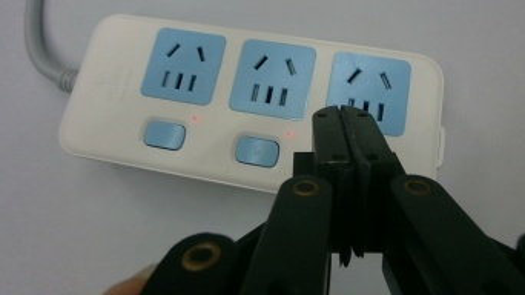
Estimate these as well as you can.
Input: check: width of the blue switch at pixel (257, 151) < 3cm?
Output: Yes
Input: Let me know the length of the blue switch at pixel (257, 151).
Output: Approx. 1.8cm
